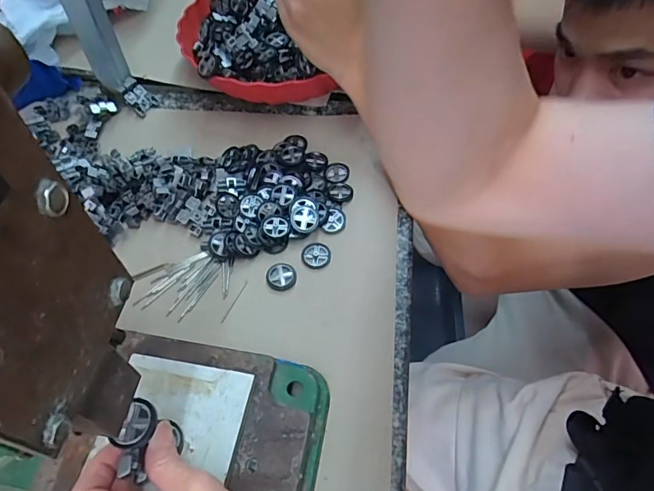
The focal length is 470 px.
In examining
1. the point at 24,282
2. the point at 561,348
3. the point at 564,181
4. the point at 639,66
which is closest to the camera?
the point at 24,282

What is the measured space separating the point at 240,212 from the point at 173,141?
166 mm

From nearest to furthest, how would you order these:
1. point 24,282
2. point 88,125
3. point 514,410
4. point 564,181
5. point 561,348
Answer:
point 24,282 < point 564,181 < point 514,410 < point 88,125 < point 561,348

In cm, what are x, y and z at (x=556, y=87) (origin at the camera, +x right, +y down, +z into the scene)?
(21.0, -14.4, 43.4)

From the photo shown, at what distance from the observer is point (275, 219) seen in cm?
44.7

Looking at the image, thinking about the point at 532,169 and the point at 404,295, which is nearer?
the point at 532,169

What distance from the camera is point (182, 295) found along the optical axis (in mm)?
420

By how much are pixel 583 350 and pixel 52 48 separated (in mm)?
879

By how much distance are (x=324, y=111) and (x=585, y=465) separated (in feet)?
1.411

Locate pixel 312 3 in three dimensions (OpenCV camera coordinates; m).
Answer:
(-0.013, -0.216, 0.422)

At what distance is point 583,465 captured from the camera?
1.068ft

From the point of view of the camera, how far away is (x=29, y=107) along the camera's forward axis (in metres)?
0.570

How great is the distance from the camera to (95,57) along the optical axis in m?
0.534

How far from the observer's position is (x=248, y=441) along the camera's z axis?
12.29 inches

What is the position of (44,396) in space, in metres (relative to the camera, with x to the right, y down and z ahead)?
(-0.095, 0.051, 0.153)

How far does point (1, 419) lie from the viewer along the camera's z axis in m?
0.134

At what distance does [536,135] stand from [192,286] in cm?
31.1

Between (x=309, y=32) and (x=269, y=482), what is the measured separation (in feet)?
1.269

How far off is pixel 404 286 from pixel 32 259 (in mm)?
329

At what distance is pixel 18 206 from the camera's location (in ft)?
0.437

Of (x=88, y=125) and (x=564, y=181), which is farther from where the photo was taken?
(x=88, y=125)

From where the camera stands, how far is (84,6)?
1.597 feet

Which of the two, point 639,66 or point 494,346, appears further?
point 494,346
